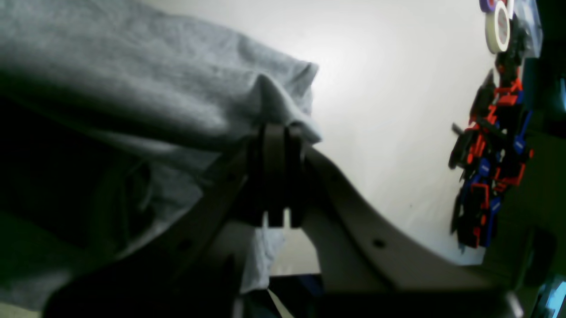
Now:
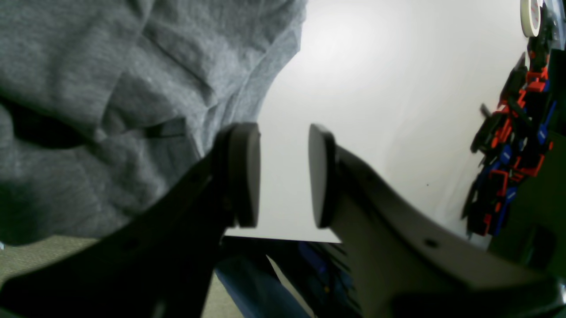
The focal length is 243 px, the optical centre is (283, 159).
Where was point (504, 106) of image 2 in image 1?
[474, 123]
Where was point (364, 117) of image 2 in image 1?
[335, 151]
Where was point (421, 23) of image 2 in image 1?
[381, 61]
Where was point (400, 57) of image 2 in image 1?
[365, 93]
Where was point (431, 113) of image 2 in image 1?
[403, 138]
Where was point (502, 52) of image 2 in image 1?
[467, 74]
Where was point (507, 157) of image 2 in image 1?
[486, 169]
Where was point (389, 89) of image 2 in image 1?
[358, 122]
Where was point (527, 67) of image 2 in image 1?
[495, 83]
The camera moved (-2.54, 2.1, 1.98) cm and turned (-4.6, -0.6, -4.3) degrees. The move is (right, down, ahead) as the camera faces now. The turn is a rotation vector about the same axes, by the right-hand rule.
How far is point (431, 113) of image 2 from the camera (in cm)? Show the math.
Match in image 1: (403, 138)
Lens distortion: small
Corrected for the turn = (403, 138) rotated by (4.6, 0.6, 4.3) degrees = (409, 127)
Parallax in x = 409 - 431 = -22 px
Pixels from centre = 409 - 283 = 126 px
Depth = (focal length * move right - pixels from centre * move ahead) / parallax = (243 * (-2.54) - 126 * 1.98) / (-22) = (-617.22 - 249.48) / (-22) = -866.7 / (-22) = 39.4 cm
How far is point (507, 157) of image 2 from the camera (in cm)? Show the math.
Match in image 1: (486, 169)
Lens distortion: small
Corrected for the turn = (486, 169) rotated by (4.6, 0.6, 4.3) degrees = (489, 165)
Parallax in x = 489 - 507 = -18 px
Pixels from centre = 489 - 283 = 206 px
Depth = (focal length * move right - pixels from centre * move ahead) / parallax = (243 * (-2.54) - 206 * 1.98) / (-18) = (-617.22 - 407.88) / (-18) = -1025.1 / (-18) = 56.9 cm
